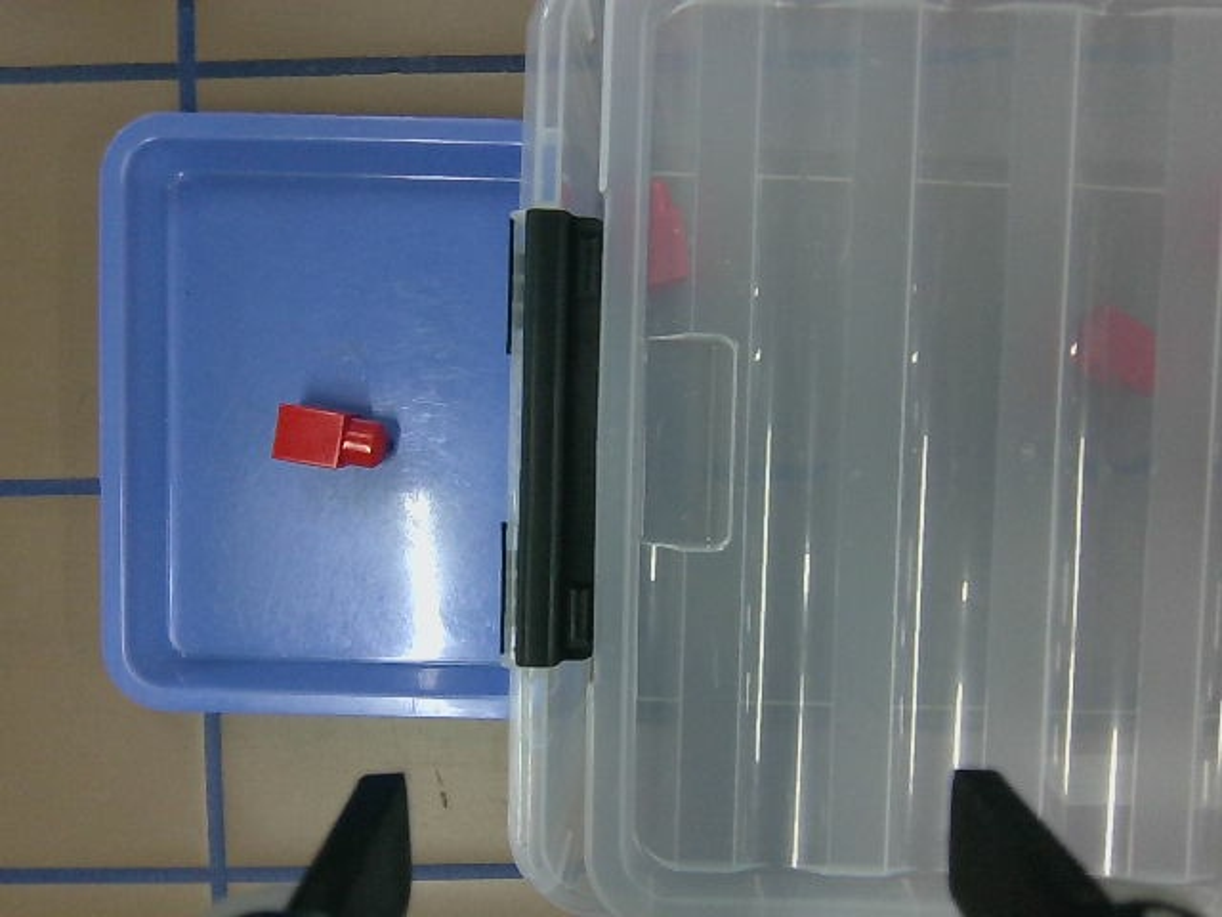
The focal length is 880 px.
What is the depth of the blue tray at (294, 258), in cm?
49.3
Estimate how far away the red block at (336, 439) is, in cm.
47.1
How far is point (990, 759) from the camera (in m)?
0.35
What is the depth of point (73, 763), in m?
0.53
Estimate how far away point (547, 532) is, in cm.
34.6
